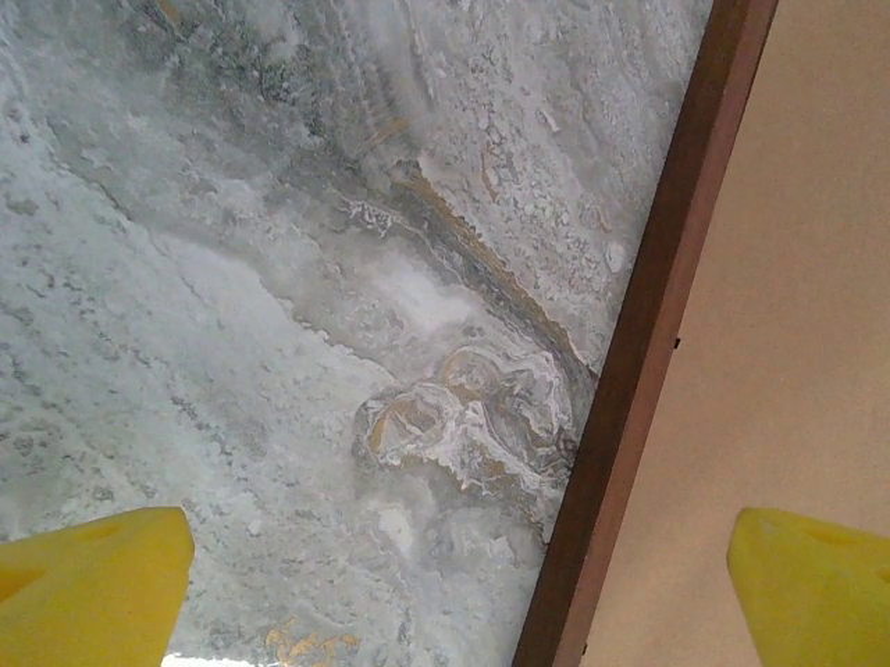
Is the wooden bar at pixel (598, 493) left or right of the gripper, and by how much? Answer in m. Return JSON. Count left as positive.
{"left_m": -0.047}
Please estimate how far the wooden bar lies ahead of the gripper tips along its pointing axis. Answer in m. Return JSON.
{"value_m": 0.075}
